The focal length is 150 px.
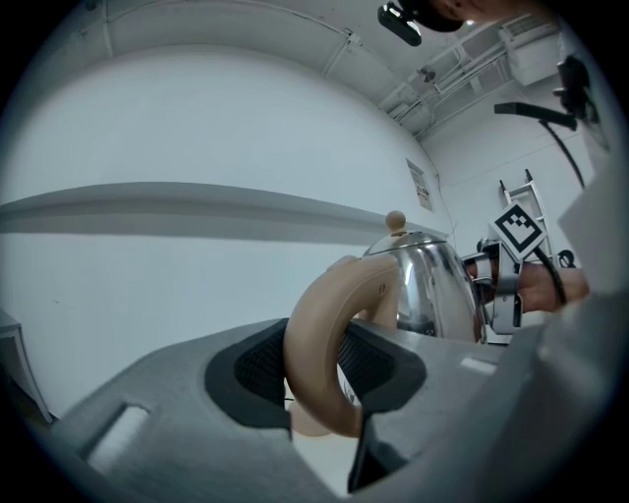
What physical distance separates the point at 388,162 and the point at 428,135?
1.716 meters

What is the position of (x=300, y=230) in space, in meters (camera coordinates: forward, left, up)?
(0.722, 0.073, 0.099)

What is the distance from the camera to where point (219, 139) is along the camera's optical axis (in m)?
0.438

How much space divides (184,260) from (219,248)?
0.488 ft

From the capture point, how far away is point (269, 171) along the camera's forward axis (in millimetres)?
519

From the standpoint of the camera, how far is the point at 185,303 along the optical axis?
432mm

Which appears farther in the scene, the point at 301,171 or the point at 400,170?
the point at 400,170

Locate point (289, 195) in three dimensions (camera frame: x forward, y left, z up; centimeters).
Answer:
(55.1, 9.9, 21.2)

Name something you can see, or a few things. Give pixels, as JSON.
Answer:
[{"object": "beige handle", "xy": [319, 359]}]

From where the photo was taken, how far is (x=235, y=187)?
451mm

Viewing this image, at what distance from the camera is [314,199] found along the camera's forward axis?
60.0 centimetres

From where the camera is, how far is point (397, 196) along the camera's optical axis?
945 mm

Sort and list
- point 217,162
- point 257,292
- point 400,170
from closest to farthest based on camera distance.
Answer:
point 217,162 → point 257,292 → point 400,170

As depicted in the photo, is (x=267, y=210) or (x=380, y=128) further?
(x=380, y=128)

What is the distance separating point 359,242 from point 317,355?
2.853ft

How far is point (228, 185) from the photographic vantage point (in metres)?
0.437

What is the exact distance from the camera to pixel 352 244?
86.9 cm

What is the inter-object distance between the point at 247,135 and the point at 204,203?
33.8 cm
